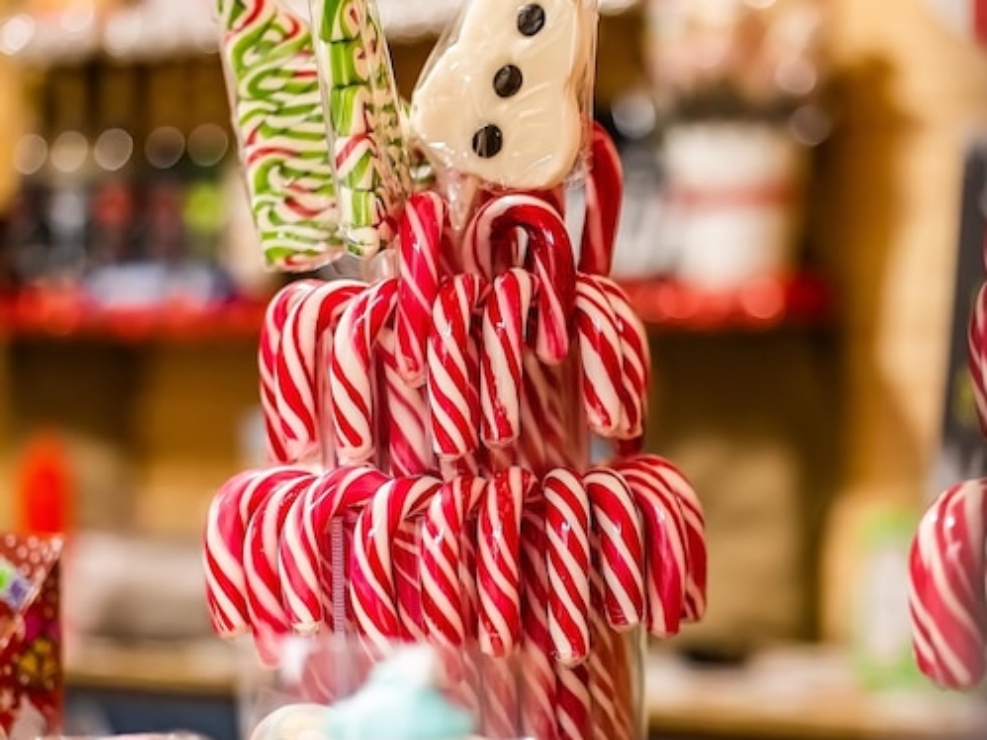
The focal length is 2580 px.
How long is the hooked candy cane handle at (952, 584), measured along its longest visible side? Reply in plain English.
It's about 60 millimeters long.

